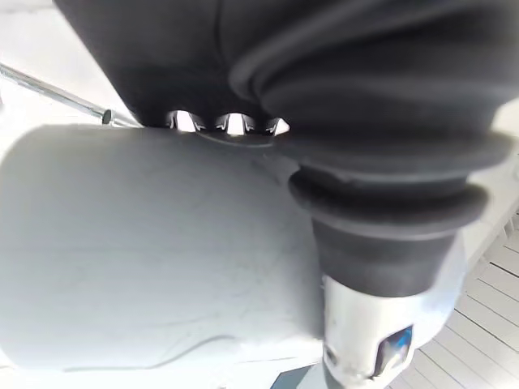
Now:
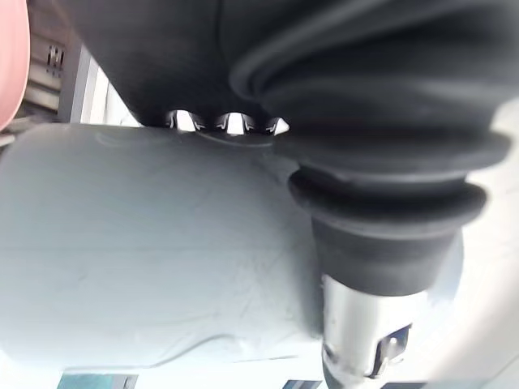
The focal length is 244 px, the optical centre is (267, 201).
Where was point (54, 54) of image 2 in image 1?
out of view
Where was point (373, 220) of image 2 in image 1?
on the gripper
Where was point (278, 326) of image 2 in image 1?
moved
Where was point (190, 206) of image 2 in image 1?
moved
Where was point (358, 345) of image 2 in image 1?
moved
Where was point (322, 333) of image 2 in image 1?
moved
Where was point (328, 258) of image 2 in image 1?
on the gripper
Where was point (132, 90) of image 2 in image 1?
on the gripper
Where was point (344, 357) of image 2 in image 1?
moved
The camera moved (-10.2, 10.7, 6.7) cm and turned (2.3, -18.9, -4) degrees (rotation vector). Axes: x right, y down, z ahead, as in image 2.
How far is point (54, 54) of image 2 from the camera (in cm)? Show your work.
In image 1: out of view, so can't triangulate
Depth by eye ≈ 27.5 cm
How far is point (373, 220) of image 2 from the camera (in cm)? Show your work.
In image 1: it moves with the camera, so can't triangulate
Depth by eye ≈ 5.8 cm
